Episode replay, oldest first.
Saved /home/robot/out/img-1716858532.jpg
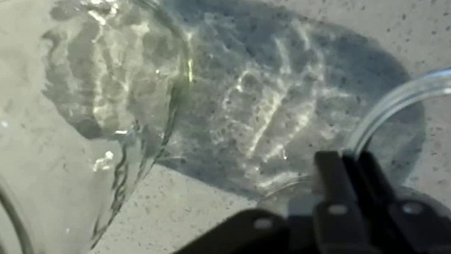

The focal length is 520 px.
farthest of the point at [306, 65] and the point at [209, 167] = The point at [209, 167]
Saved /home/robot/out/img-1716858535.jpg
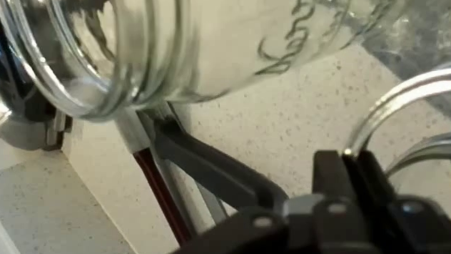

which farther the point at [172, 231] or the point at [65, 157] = The point at [65, 157]
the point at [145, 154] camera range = 47.2 cm
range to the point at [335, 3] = 18.8 cm
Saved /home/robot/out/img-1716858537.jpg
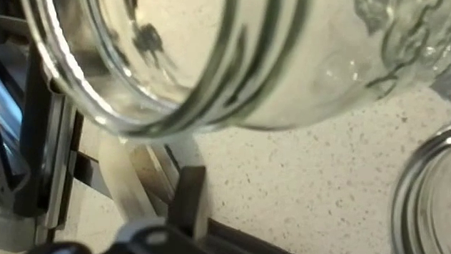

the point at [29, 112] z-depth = 44.8 cm
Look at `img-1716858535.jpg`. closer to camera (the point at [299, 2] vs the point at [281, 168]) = The point at [299, 2]
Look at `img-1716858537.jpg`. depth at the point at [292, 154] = 31.1 cm
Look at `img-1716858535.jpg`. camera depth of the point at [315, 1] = 17.8 cm
